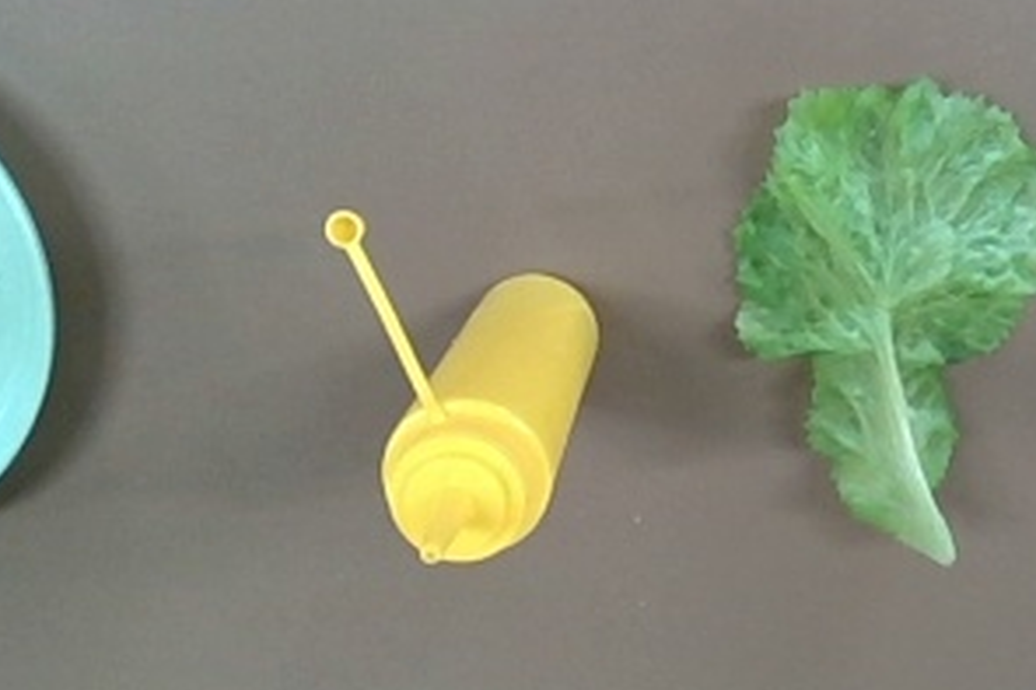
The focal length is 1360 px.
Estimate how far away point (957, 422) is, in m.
0.518
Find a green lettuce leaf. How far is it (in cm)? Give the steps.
Position in the image: (904, 222)
Edges: (823, 454), (949, 94)
Size in the image = √((949 − 823)² + (454 − 94)²) = 381 px
Physical size ≈ 13.9 cm
Distance from the camera = focal length × physical size ÷ size in the image = 1360 × 13.9 ÷ 381 = 49.6 cm
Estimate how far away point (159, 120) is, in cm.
49.5
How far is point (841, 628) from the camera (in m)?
0.541
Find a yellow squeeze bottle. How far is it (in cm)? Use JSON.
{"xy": [470, 467], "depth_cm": 36.2}
